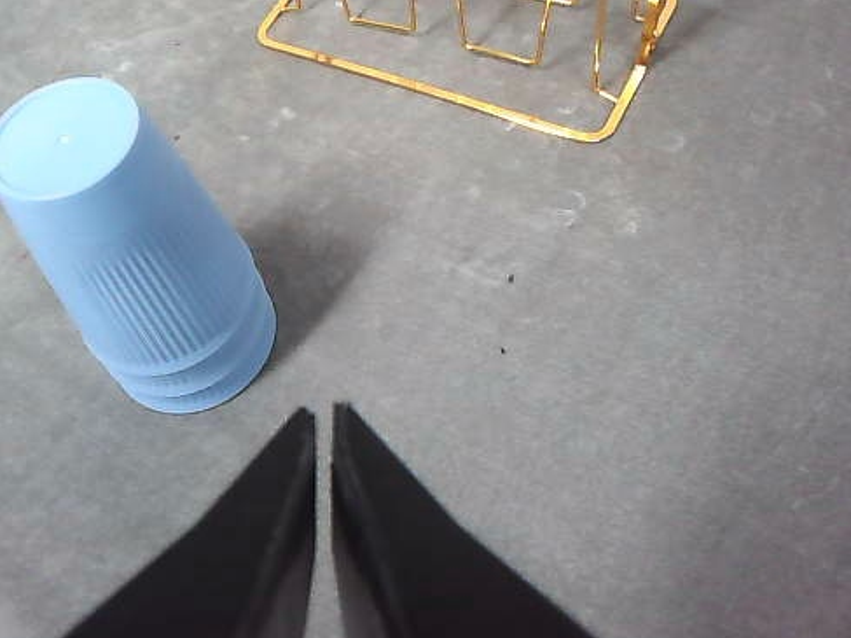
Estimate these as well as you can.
Could you tell me the width of the blue cup @ x=137, y=250? Write numbers in words. three inches
Range to the blue cup @ x=137, y=250? Write numbers in words. eleven inches
